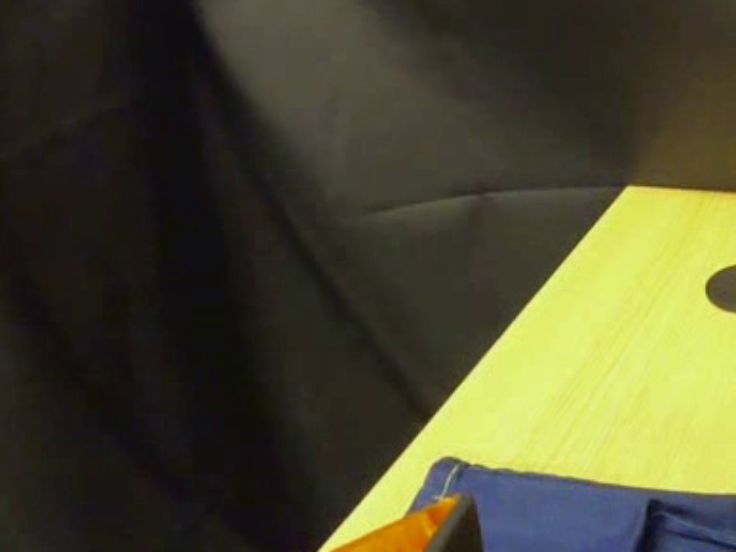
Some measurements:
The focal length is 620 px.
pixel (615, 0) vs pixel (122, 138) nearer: pixel (615, 0)
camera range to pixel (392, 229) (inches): 27.9
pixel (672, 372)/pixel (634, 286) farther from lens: pixel (634, 286)
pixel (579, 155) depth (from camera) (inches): 21.1
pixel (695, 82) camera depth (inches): 16.4
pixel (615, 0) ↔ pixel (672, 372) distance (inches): 13.6
